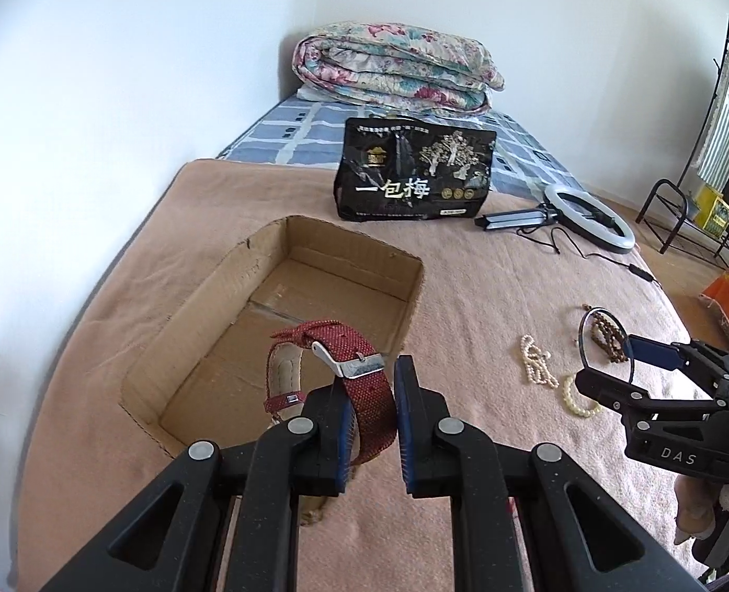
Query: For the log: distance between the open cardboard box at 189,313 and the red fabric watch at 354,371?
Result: 207 mm.
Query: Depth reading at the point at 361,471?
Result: 230 mm.
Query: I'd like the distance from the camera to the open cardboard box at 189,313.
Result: 246 mm.
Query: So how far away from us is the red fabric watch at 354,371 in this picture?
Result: 99 mm.
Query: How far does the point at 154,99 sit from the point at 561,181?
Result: 1021 mm.
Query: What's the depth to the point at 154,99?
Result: 345 mm.
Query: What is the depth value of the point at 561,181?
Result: 791 mm.
